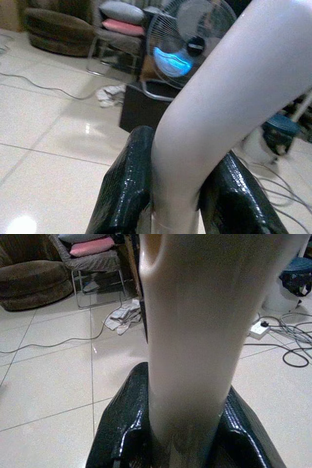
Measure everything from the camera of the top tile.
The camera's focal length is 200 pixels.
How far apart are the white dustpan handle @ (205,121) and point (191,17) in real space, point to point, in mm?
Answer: 936
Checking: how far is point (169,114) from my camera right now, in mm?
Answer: 65
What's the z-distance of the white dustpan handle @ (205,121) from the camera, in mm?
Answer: 57
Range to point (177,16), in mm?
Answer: 873
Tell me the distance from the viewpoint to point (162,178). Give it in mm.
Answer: 66
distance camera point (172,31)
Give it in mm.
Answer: 902
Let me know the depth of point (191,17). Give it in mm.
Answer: 873
